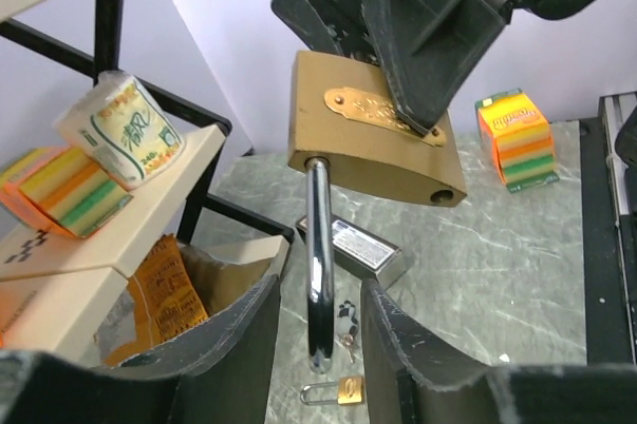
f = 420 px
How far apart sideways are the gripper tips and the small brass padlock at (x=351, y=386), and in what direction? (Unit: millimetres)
21mm right
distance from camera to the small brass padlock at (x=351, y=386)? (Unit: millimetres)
approx. 446mm
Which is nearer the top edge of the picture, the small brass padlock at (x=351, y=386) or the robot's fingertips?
the robot's fingertips
